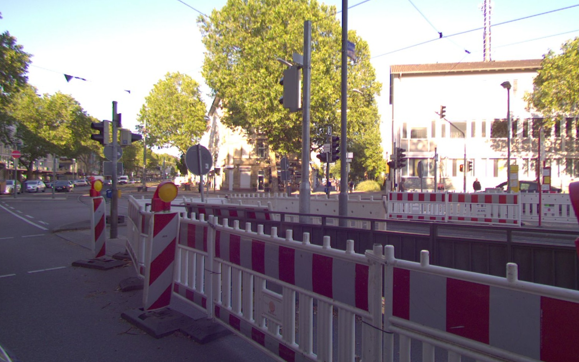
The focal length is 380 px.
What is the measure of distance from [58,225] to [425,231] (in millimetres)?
12083

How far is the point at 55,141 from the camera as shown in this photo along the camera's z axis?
2604 inches

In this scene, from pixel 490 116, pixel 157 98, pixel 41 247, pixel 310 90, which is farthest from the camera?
pixel 157 98

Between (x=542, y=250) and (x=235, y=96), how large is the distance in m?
31.2

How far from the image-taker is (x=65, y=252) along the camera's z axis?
26.8 feet

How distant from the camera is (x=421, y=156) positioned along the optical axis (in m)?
37.2

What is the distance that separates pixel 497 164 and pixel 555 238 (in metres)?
29.5

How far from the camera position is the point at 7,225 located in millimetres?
13287

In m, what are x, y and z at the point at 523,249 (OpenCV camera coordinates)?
(5.36, 1.51, 8.44)

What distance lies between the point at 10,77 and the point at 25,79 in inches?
144

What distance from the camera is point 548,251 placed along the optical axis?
26.4 feet

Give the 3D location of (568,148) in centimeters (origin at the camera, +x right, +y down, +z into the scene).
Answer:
(2605, -290, 3398)

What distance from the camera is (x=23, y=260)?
6991mm

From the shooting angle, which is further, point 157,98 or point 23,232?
point 157,98

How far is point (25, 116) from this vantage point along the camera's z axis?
65201 mm

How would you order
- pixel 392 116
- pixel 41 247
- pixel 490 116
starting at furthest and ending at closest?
pixel 392 116
pixel 490 116
pixel 41 247

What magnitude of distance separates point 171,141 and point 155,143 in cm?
516

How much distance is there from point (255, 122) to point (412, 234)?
105ft

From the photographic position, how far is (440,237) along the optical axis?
1030cm

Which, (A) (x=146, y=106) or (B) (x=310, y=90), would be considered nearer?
(B) (x=310, y=90)

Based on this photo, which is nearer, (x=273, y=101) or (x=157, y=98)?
(x=273, y=101)

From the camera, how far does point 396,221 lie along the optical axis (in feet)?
13.6

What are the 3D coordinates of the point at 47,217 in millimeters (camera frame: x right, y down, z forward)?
(-9803, 1421, 16218)
